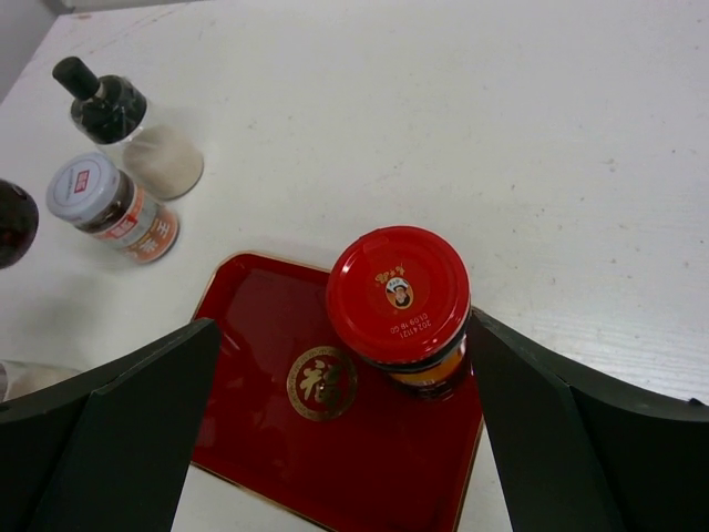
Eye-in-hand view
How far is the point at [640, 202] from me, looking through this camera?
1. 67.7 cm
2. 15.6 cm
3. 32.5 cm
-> 3. 32.5 cm
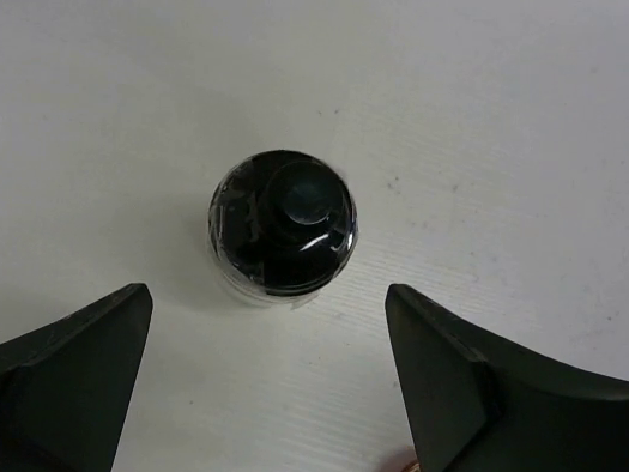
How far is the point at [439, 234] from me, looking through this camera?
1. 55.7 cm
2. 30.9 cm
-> 2. 30.9 cm
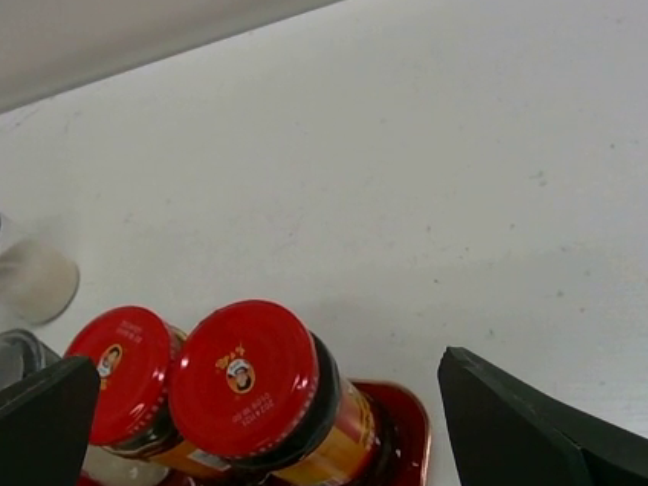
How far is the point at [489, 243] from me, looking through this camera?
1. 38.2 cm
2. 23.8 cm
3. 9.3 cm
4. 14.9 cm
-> 1. 38.2 cm
